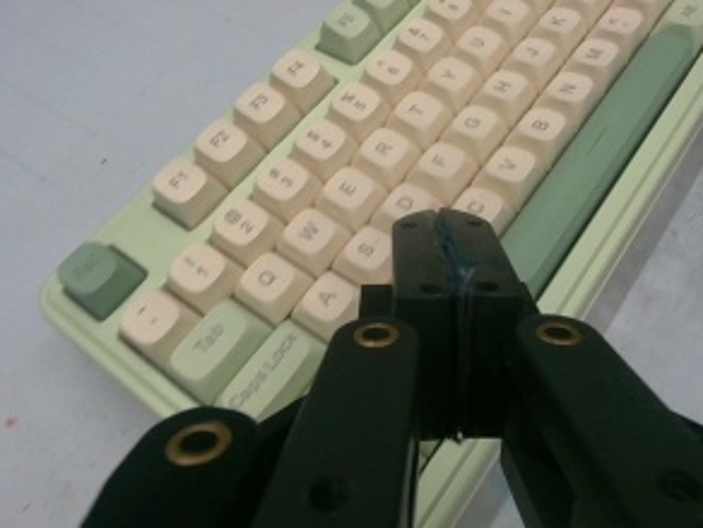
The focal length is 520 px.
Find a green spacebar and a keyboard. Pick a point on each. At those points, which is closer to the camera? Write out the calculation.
Green spacebar: at (542, 235), depth ~ 15.0 cm
Keyboard: at (514, 112), depth ~ 17.3 cm
Comparison: 15.0 < 17.3
Closer: green spacebar
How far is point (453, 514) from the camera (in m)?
0.133
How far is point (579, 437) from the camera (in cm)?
6.0
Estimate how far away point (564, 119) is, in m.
0.166
